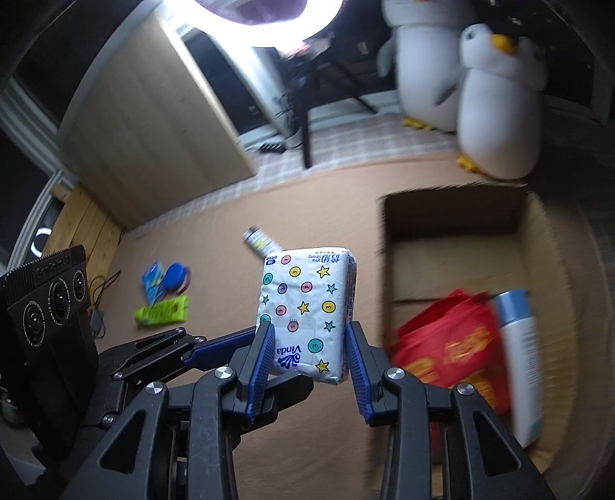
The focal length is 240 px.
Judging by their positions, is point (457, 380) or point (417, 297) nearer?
point (457, 380)

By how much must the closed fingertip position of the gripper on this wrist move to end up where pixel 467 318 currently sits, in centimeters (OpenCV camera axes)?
(12.2, 0.4, 2.2)

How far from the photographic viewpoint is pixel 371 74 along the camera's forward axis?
0.340m

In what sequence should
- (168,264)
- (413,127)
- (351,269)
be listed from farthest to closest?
(168,264) > (413,127) > (351,269)

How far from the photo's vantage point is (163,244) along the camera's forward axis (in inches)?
18.61

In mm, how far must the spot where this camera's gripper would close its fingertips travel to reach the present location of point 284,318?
17

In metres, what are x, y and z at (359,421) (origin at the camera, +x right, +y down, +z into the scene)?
(0.048, 0.147, 0.188)

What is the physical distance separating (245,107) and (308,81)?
0.215 meters

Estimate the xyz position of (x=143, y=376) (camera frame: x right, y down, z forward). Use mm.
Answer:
(-93, 62, 99)

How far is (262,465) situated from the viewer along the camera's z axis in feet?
0.642

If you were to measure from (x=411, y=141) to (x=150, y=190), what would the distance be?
59.0 cm

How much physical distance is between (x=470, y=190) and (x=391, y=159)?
0.162 metres

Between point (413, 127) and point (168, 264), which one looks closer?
point (413, 127)

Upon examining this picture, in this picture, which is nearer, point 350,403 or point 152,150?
point 350,403

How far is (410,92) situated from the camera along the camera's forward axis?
0.273 metres

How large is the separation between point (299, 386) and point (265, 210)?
1.032ft

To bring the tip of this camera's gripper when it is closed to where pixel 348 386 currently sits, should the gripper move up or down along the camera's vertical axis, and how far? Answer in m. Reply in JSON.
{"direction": "down", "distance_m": 0.081}

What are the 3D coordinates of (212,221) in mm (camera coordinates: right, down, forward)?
(-182, -85, 418)

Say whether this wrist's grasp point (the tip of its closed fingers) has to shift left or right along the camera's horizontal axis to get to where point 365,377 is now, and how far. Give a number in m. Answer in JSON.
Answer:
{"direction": "right", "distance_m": 0.019}

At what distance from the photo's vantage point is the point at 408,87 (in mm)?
268

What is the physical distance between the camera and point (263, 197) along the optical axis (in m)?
0.383

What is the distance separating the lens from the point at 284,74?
1.141ft

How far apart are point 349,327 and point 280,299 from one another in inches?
1.64

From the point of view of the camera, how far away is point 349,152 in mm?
358

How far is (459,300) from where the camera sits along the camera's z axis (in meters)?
0.169

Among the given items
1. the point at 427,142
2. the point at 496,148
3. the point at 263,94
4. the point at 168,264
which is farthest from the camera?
the point at 168,264

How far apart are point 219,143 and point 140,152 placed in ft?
0.708
